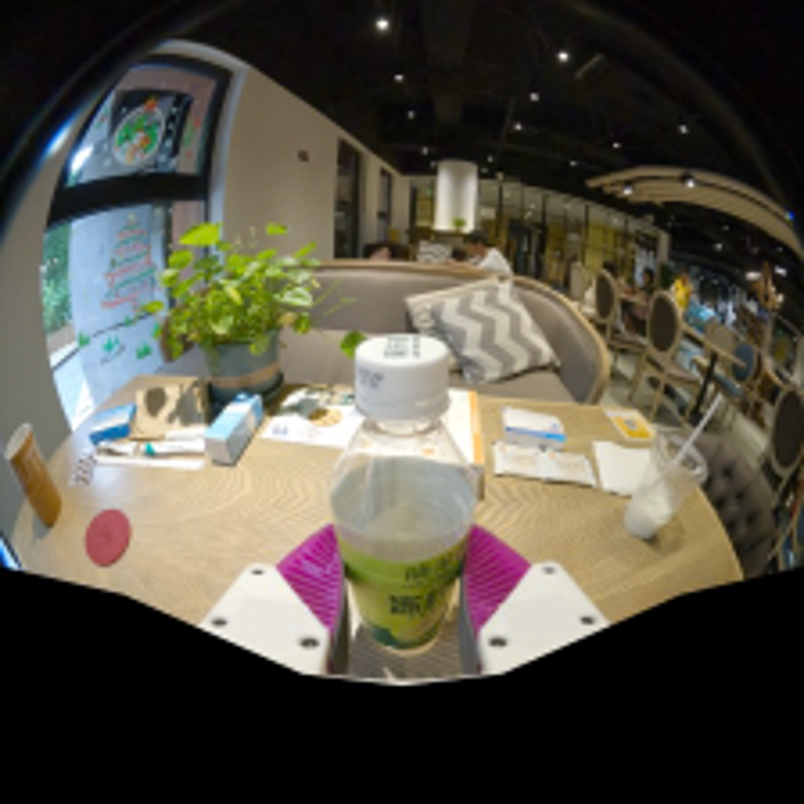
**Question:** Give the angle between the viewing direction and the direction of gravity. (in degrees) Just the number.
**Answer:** 59

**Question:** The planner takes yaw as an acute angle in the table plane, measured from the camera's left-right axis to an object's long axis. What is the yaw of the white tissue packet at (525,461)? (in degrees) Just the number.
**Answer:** 12

